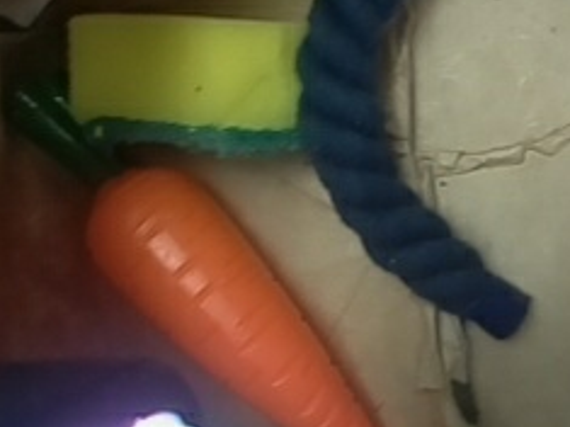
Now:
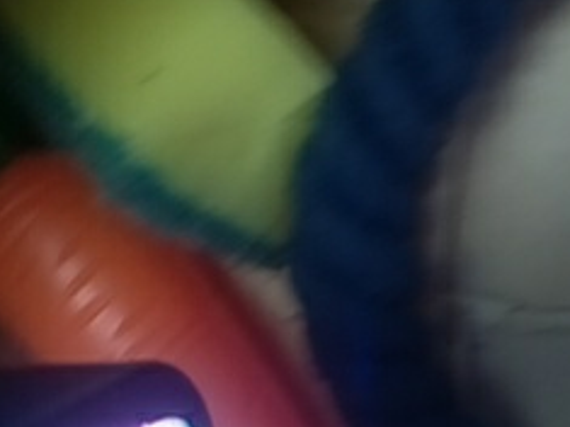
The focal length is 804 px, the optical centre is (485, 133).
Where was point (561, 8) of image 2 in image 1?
out of view
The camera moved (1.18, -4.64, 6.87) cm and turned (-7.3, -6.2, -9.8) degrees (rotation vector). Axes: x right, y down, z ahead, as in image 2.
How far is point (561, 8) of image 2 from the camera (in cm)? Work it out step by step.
Same point in image 1: out of view, so can't triangulate
Estimated depth ≈ 12.3 cm
